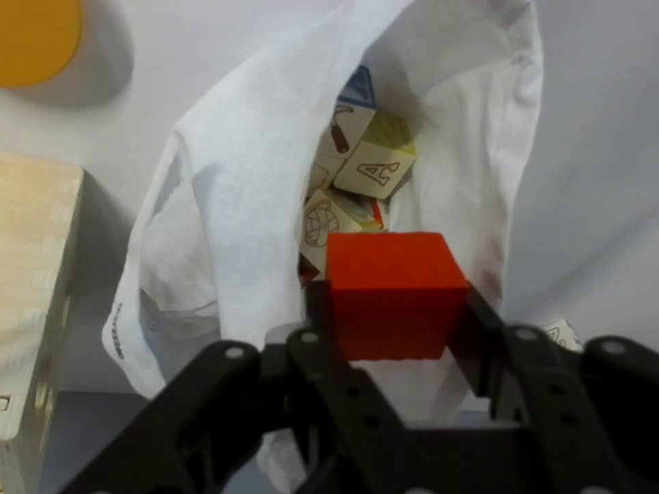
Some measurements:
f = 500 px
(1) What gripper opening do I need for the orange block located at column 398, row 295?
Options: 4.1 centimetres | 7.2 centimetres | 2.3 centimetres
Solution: 4.1 centimetres
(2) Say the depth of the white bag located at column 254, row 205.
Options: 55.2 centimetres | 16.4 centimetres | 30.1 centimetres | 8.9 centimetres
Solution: 16.4 centimetres
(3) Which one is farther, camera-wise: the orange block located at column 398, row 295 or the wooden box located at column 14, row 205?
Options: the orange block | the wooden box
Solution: the wooden box
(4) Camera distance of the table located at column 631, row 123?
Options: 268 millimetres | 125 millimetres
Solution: 268 millimetres
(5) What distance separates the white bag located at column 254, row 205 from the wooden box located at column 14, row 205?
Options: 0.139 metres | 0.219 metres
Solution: 0.139 metres
